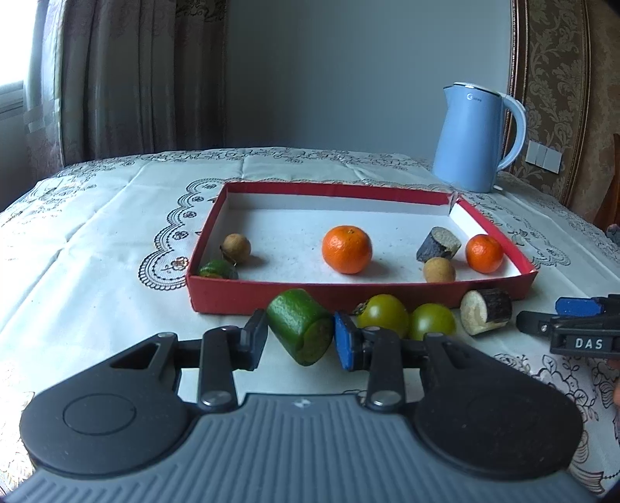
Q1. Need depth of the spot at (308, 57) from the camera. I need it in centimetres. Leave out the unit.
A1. 105.1

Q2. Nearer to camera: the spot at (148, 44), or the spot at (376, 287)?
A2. spot at (376, 287)

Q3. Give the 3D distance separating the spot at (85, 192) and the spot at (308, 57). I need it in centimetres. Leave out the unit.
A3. 105.8

